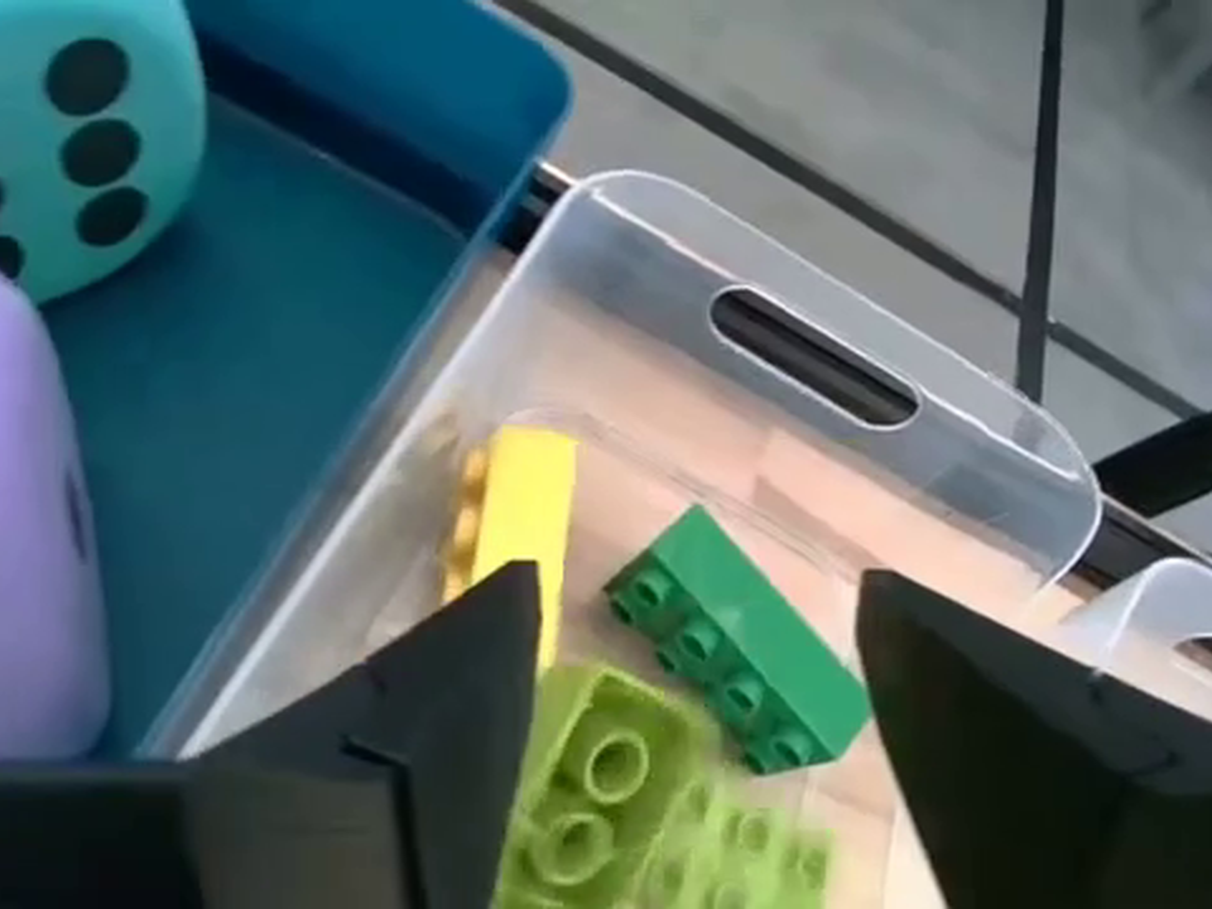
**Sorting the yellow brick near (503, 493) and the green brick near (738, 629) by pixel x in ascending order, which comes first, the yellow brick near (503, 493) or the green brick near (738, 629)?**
the yellow brick

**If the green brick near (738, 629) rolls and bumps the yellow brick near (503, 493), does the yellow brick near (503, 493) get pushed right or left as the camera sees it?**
left

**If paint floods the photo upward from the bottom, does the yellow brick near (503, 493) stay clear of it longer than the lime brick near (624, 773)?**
yes

